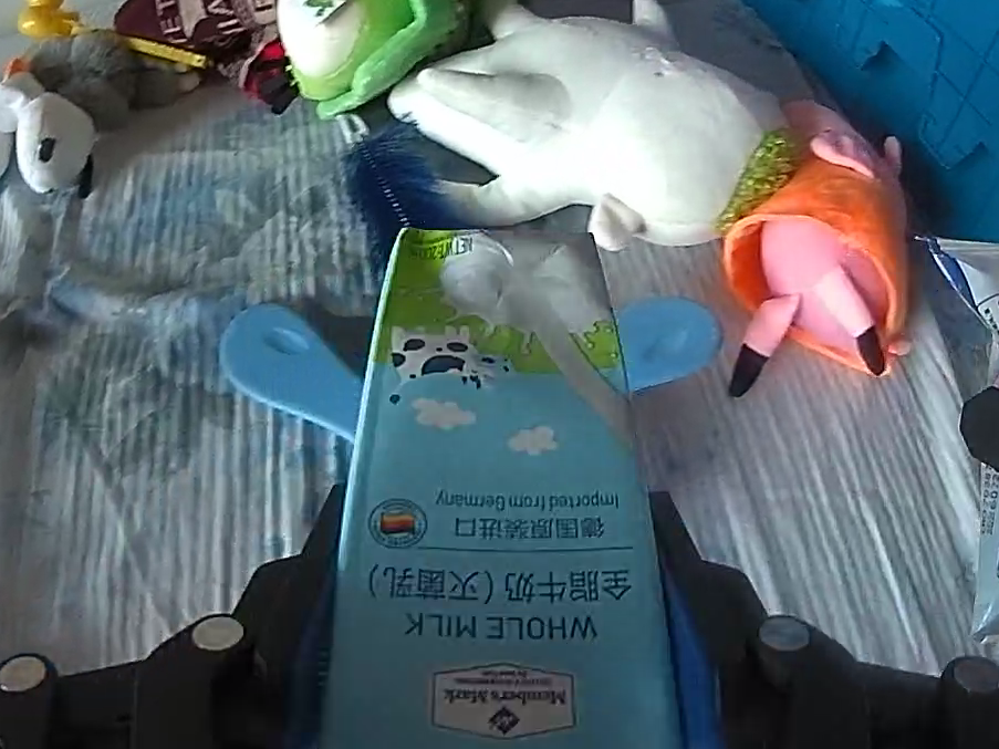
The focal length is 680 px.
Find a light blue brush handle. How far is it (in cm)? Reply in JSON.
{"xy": [285, 357], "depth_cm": 34.8}
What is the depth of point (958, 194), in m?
0.422
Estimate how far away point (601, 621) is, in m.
0.089
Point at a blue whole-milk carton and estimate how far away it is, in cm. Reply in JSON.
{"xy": [496, 522], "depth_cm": 10.1}
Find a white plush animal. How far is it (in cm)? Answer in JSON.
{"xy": [606, 135], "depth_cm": 36.0}
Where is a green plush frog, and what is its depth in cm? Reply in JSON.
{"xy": [384, 1], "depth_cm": 37.7}
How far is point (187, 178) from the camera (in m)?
0.435
